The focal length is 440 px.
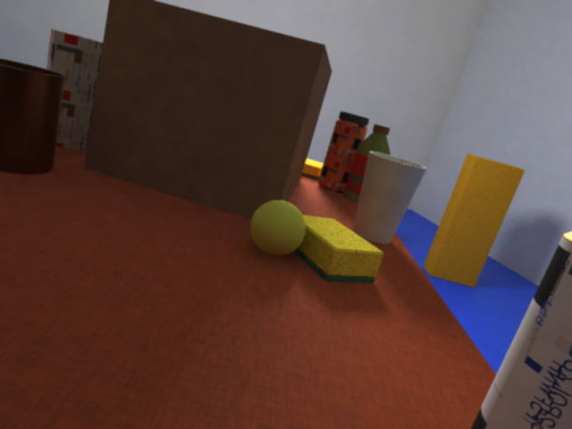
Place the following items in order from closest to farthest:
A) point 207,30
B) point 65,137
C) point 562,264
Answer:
point 562,264
point 207,30
point 65,137

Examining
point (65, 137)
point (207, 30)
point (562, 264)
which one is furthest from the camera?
point (65, 137)

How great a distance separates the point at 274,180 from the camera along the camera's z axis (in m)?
0.537

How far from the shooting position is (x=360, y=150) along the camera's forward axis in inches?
32.74

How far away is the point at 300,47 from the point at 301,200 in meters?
0.286

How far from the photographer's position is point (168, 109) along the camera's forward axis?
1.746ft

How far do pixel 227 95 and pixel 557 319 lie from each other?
0.414 metres

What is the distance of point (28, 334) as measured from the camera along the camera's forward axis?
0.235 m

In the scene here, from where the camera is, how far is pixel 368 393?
275mm

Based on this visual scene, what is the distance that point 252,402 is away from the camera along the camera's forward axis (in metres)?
0.237

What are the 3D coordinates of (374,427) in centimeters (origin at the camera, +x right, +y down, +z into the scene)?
(4.9, 11.8, 24.7)

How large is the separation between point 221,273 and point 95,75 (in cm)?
41.4

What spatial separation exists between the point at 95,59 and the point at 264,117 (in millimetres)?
285

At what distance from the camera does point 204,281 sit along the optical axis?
1.164 ft

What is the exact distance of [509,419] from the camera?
0.218 meters

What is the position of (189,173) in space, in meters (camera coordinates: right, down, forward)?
(-0.122, -0.051, 0.548)

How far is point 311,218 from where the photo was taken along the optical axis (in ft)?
1.639

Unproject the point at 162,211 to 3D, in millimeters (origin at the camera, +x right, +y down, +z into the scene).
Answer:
(-140, -4, 489)

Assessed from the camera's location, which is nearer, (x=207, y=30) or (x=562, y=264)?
(x=562, y=264)

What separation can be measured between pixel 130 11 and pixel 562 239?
19.65 inches

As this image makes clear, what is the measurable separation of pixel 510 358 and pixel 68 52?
628 millimetres
